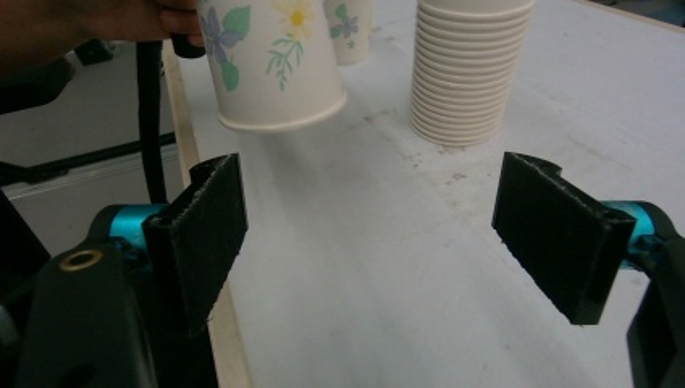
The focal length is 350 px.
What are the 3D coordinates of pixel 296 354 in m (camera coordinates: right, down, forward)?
(-0.021, 0.076, 0.164)

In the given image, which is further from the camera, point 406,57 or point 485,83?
point 406,57

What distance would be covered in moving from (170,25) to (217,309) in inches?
7.08

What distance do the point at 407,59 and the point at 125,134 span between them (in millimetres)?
1602

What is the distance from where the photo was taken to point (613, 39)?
37.3 cm

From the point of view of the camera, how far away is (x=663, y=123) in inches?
10.43

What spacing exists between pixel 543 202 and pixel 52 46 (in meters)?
0.33

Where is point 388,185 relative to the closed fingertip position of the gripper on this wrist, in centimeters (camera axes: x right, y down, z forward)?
(2.3, -1.2, 12.8)

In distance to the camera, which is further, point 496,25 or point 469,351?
point 496,25

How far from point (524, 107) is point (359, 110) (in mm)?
139

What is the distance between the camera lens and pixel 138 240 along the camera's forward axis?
0.08 meters

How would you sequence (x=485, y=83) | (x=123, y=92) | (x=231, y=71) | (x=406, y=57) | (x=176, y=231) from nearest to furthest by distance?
(x=176, y=231)
(x=231, y=71)
(x=485, y=83)
(x=406, y=57)
(x=123, y=92)

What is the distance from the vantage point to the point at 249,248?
21.1 centimetres

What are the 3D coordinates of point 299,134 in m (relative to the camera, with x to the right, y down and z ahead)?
(-0.035, -0.048, 0.291)

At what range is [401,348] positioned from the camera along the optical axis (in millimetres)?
162

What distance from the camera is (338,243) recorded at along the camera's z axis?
0.21m

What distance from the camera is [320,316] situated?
0.581 ft

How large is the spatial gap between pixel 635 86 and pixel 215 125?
370mm

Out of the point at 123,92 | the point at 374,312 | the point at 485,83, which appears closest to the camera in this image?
the point at 374,312

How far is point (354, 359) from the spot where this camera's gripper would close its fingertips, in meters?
0.09

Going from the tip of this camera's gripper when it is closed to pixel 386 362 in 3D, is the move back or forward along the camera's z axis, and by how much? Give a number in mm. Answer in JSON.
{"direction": "forward", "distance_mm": 46}

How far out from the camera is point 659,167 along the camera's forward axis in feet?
0.76

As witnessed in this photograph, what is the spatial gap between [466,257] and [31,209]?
5.256 ft

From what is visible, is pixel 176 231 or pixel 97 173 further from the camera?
pixel 97 173

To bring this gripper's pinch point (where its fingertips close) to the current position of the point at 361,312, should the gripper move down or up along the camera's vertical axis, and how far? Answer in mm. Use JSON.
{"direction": "down", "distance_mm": 53}

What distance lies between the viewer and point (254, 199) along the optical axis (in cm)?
24.0

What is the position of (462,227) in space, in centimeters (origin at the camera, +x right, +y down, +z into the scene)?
(7.2, 2.0, 21.0)
